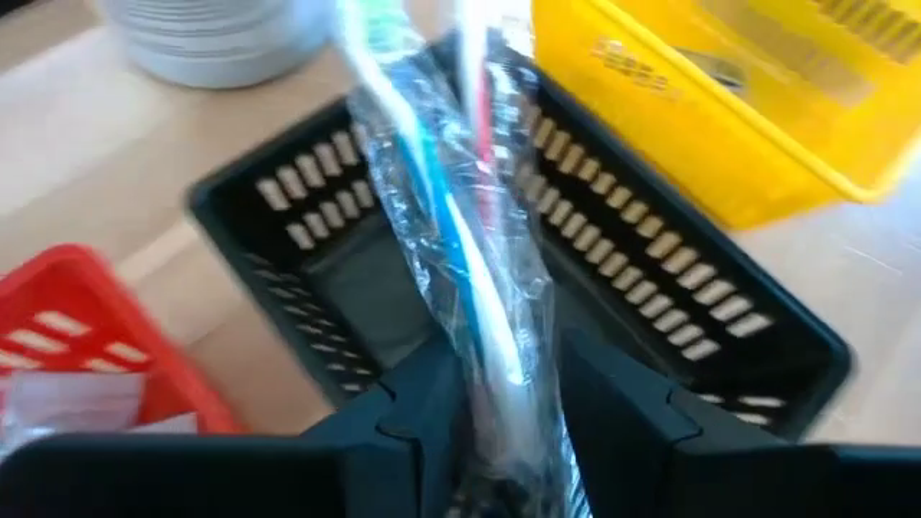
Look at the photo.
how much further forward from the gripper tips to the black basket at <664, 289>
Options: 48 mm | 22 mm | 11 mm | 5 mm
48 mm
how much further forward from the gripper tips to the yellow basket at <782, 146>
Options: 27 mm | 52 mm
52 mm
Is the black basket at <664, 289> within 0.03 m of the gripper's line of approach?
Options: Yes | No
No
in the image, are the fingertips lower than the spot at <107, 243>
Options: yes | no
yes
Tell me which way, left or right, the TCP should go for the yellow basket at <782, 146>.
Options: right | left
right
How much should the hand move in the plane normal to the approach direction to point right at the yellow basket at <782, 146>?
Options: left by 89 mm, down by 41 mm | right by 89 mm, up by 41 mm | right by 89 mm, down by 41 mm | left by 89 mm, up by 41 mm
right by 89 mm, up by 41 mm
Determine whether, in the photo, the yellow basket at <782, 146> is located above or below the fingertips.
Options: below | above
above
